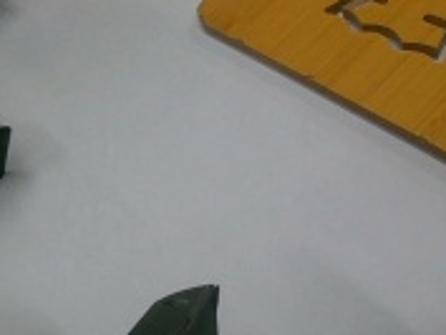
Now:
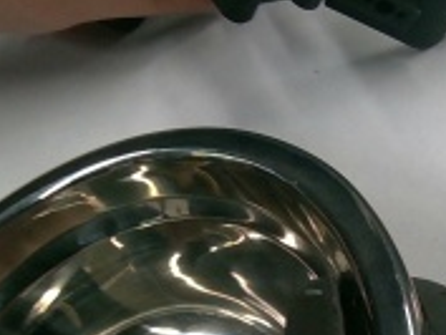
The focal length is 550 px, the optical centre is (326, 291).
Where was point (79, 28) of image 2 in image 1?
out of view
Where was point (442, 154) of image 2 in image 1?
[6, 281]
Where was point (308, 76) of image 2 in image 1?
out of view
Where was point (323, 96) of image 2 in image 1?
out of view
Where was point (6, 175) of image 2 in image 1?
out of view
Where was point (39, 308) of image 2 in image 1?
out of view
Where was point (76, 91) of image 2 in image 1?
out of view
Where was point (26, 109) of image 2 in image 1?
out of view
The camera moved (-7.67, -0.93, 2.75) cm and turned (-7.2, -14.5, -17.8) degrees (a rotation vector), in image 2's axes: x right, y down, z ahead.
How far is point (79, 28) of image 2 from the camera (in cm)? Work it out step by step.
Same point in image 1: out of view, so can't triangulate
Depth ~ 23.8 cm
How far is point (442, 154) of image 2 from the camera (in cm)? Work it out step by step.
Same point in image 1: (6, 281)
Lens distortion: small
With the camera's turn undone = (6, 281) rotated by (7.2, 14.5, 17.8) degrees = (192, 147)
Parallax in x = 192 - 442 = -250 px
Pixels from centre = 192 - 326 = -134 px
Depth = (focal length * move right - pixels from centre * move ahead) / parallax = (550 * (-7.67) - (-134) * 2.75) / (-250) = (-4218.5 - (-368.5)) / (-250) = -3850 / (-250) = 15.4 cm
